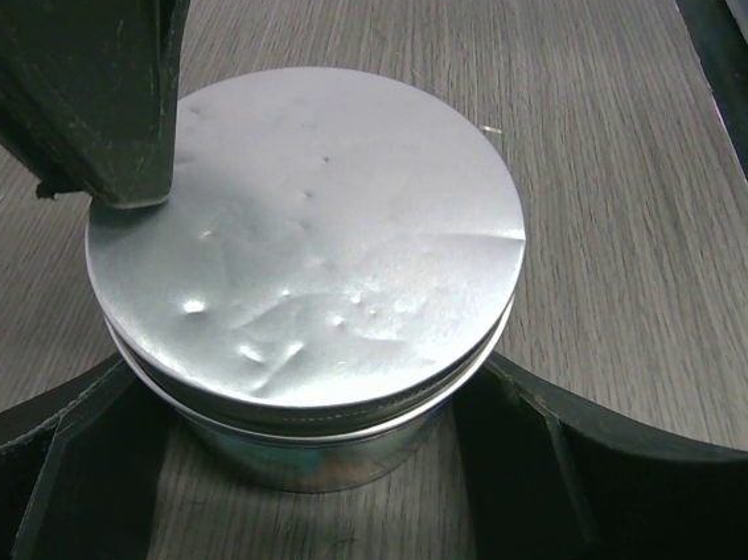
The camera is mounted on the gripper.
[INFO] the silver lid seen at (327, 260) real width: 7.7 cm
